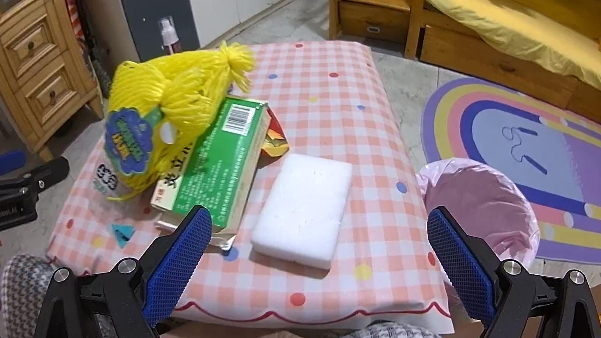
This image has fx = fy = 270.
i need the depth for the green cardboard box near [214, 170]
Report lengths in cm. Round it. 24cm.
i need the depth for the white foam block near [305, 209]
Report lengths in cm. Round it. 22cm.
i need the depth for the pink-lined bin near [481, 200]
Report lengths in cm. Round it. 49cm.
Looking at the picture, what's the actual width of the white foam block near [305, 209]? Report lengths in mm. 68mm.
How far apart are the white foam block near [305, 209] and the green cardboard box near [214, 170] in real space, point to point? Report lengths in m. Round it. 0.09m.
